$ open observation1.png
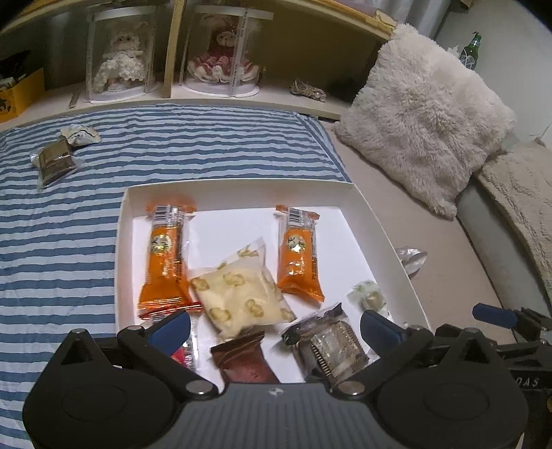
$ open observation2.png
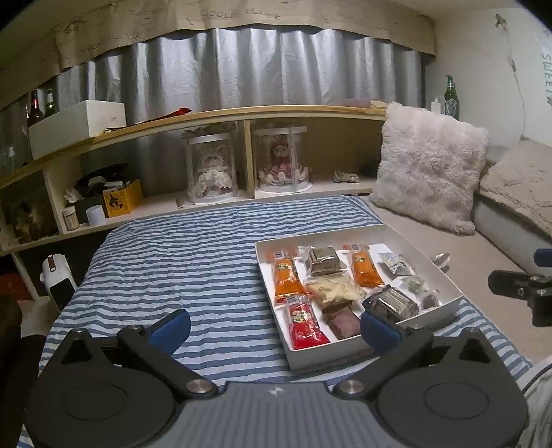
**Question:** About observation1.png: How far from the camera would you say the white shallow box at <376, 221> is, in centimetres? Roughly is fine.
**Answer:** ~34 centimetres

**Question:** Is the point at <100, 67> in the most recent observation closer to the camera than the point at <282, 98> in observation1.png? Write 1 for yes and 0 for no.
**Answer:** 0

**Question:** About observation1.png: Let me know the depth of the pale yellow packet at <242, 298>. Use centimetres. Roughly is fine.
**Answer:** ~25 centimetres

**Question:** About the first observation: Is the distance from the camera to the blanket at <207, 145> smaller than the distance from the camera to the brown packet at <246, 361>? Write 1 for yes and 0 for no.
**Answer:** 0

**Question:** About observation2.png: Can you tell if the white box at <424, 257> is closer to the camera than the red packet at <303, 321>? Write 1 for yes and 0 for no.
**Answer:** 0

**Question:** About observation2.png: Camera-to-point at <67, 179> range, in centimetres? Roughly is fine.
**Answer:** ~71 centimetres

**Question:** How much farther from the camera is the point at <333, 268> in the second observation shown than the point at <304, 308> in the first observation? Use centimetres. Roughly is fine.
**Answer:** 19 centimetres

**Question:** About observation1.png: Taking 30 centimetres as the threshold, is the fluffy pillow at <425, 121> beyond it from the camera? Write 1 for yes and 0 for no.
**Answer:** 1

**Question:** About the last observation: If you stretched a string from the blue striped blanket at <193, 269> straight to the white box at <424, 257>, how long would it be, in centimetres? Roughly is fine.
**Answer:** ~48 centimetres

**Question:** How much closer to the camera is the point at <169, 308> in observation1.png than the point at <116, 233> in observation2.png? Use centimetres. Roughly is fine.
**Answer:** 44 centimetres

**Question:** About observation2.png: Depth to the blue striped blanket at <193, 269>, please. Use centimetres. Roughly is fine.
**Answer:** ~52 centimetres

